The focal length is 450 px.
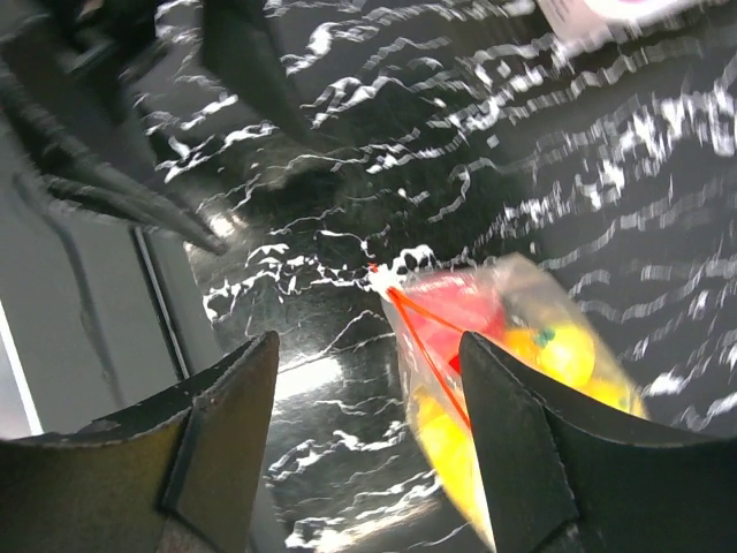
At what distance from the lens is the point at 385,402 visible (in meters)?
0.390

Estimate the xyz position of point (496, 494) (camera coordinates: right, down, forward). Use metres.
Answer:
(0.030, 0.051, 0.107)

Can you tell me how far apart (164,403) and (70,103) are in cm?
12.5

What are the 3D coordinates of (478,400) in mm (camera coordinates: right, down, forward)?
(29, 33, 124)

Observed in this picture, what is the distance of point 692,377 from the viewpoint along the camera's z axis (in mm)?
400

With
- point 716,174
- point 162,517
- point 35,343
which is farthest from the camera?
point 716,174

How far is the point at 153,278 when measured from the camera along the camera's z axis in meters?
0.391

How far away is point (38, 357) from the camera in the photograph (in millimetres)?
379

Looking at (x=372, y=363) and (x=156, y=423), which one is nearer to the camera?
(x=156, y=423)

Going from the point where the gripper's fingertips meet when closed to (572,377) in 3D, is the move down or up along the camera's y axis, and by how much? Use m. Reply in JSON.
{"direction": "down", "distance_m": 0.028}

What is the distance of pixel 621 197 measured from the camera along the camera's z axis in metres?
0.408

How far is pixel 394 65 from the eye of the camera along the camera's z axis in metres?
0.408

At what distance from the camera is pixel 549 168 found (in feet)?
1.336

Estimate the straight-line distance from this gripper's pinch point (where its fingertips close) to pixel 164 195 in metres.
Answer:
0.110

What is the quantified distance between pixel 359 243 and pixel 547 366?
21.7cm

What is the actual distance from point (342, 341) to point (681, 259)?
1.035ft

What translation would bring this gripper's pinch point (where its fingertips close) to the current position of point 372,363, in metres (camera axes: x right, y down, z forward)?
(0.001, 0.052, 0.242)

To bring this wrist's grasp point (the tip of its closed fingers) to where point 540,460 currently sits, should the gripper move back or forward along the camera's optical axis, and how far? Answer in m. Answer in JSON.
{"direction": "back", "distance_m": 0.070}

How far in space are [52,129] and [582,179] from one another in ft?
1.300

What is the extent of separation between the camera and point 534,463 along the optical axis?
0.082 meters

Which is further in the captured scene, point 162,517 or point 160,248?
point 160,248

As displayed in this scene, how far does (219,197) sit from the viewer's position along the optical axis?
39.6 centimetres

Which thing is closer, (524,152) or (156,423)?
(156,423)

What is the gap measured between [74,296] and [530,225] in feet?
1.322

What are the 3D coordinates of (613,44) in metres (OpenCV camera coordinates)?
(0.225, -0.222, 0.417)

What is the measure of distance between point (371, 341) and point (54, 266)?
28.0cm

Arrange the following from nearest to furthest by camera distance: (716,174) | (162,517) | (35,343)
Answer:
1. (162,517)
2. (35,343)
3. (716,174)
